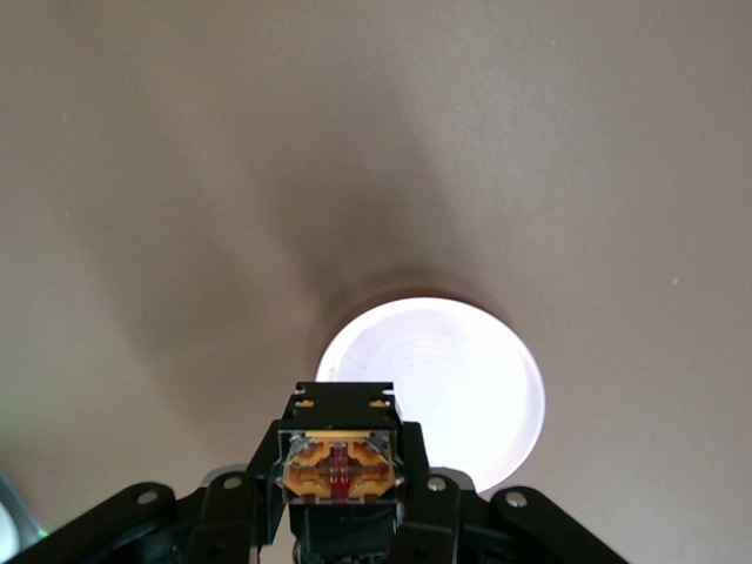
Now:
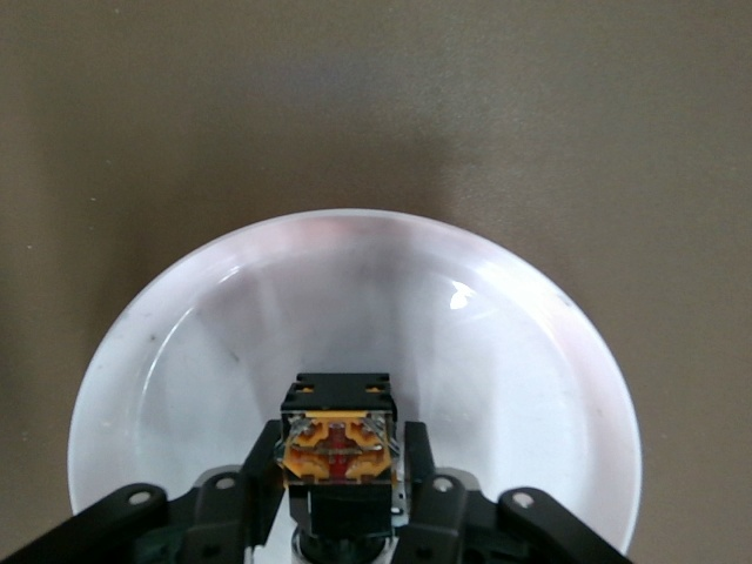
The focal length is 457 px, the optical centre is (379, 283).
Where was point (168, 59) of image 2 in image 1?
[304, 269]
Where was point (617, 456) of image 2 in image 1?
[527, 357]
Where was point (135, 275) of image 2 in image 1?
[318, 347]
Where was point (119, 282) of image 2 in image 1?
[313, 352]
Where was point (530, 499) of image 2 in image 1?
on the gripper
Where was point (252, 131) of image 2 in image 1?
[341, 282]
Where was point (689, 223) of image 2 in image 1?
[523, 254]
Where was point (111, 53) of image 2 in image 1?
[284, 275]
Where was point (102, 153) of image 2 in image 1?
[292, 309]
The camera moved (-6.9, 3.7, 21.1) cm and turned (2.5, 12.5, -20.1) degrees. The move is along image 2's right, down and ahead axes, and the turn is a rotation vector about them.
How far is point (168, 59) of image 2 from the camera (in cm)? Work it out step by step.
In image 1: (304, 269)
Lens distortion: small
Corrected for the turn = (304, 269) rotated by (-2.5, -12.5, 20.1) degrees = (205, 244)
Parallax in y = 244 - 59 = 185 px
Pixels from centre = 244 - 283 = -39 px
Depth = (focal length × move down - pixels from centre × move ahead) / parallax = (457 × 3.7 - (-39) × 21.1) / 185 = (1690.9 - (-822.9)) / 185 = 2513.8 / 185 = 13.6 cm
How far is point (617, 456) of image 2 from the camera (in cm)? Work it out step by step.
In image 1: (527, 357)
Lens distortion: small
Corrected for the turn = (527, 357) rotated by (-2.5, -12.5, 20.1) degrees = (389, 402)
Parallax in x = 389 - 617 = -228 px
Pixels from centre = 389 - 379 = 10 px
Depth = (focal length × move right - pixels from centre × move ahead) / parallax = (457 × (-6.9) - 10 × 21.1) / (-228) = (-3153.3 - 211) / (-228) = -3364.3 / (-228) = 14.8 cm
